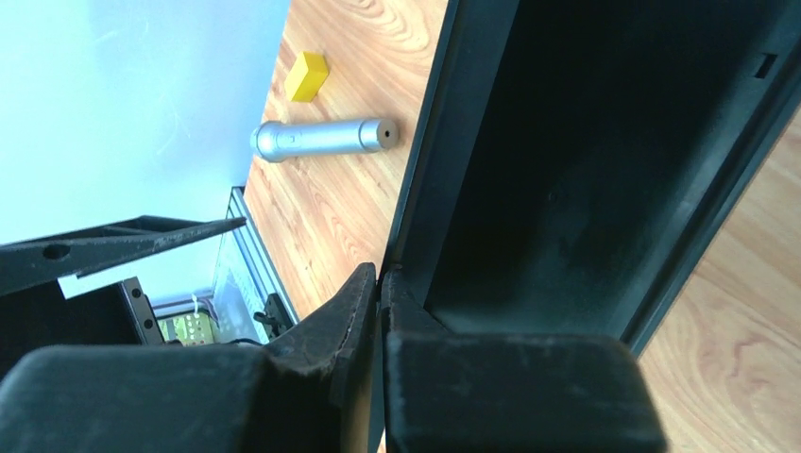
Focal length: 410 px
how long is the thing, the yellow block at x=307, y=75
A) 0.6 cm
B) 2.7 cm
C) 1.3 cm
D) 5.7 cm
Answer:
D)
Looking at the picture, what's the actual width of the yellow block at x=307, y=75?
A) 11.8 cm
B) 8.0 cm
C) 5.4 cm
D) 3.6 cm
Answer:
D)
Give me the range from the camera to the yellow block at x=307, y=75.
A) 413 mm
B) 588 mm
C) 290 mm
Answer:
A)
